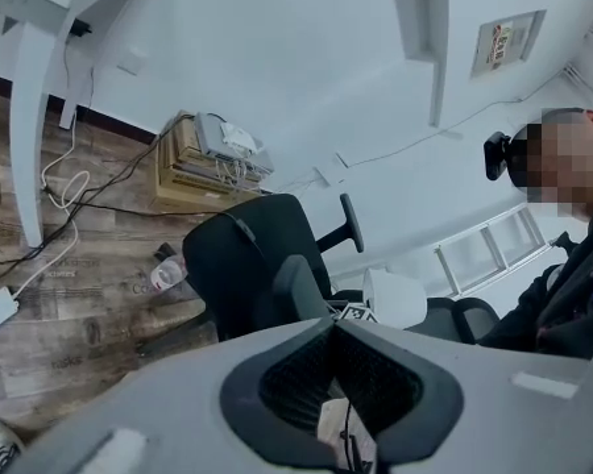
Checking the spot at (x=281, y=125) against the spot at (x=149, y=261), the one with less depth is the spot at (x=149, y=261).
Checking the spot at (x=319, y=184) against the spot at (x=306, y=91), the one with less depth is the spot at (x=306, y=91).
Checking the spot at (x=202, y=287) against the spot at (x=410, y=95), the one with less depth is the spot at (x=202, y=287).
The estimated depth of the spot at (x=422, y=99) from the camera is 92 cm.
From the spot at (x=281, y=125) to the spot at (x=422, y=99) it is 90 cm.
